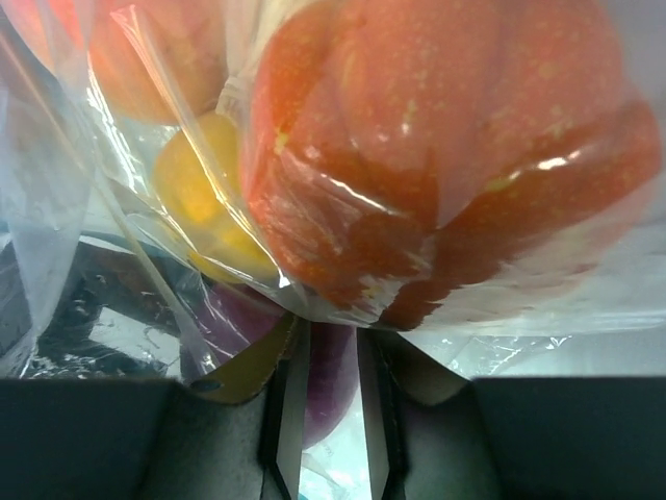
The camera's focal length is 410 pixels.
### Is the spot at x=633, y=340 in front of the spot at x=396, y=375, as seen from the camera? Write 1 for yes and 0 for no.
0

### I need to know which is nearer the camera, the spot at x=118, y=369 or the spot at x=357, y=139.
the spot at x=357, y=139

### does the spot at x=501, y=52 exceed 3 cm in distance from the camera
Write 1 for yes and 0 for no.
1

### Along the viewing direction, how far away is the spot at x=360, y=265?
8.6 cm

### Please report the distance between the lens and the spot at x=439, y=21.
7.0 cm

